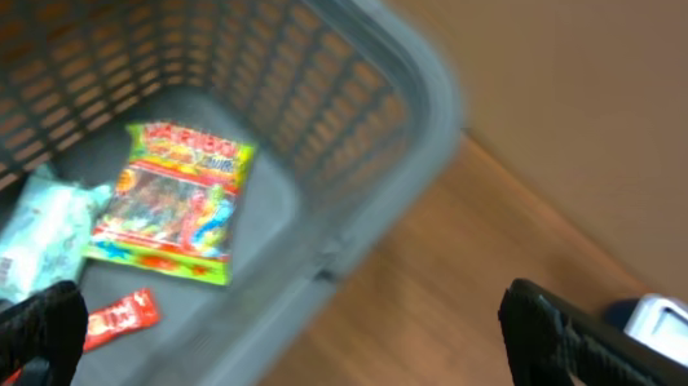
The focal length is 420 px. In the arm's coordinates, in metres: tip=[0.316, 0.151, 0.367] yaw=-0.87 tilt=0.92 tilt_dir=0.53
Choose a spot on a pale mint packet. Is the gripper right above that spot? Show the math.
Pale mint packet: at (34, 258)
Spot straight below the gripper: (237, 328)
Error right in the picture ≈ -0.169 m
Error up in the picture ≈ 0.064 m
Picture right, in the arm's axes = (cos(yaw), sin(yaw)) = (cos(-0.87), sin(-0.87)) = (0.645, -0.764)
Picture up, in the arm's axes = (-sin(yaw), cos(yaw)) = (0.764, 0.645)
Move = error right * picture right + error up * picture up = -0.169 * (0.645, -0.764) + 0.064 * (0.764, 0.645) = (-0.060, 0.170) m
Goal = tip + move = (0.316, 0.151) + (-0.060, 0.170) = (0.256, 0.321) m
Length of the move = sqrt((-0.060)^2 + 0.170^2) = 0.180 m
Lined up (within 0.02 m)? 0.180 >= 0.02, so no
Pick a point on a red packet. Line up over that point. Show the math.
Red packet: at (132, 314)
Spot straight below the gripper: (237, 328)
Error right in the picture ≈ -0.078 m
Error up in the picture ≈ 0.021 m
Picture right, in the arm's axes = (cos(yaw), sin(yaw)) = (cos(-0.87), sin(-0.87)) = (0.645, -0.764)
Picture up, in the arm's axes = (-sin(yaw), cos(yaw)) = (0.764, 0.645)
Move = error right * picture right + error up * picture up = -0.078 * (0.645, -0.764) + 0.021 * (0.764, 0.645) = (-0.034, 0.073) m
Goal = tip + move = (0.316, 0.151) + (-0.034, 0.073) = (0.282, 0.224) m
Length of the move = sqrt((-0.034)^2 + 0.073^2) = 0.081 m
Lined up to begin with (within 0.02 m)? 0.081 >= 0.02, so no
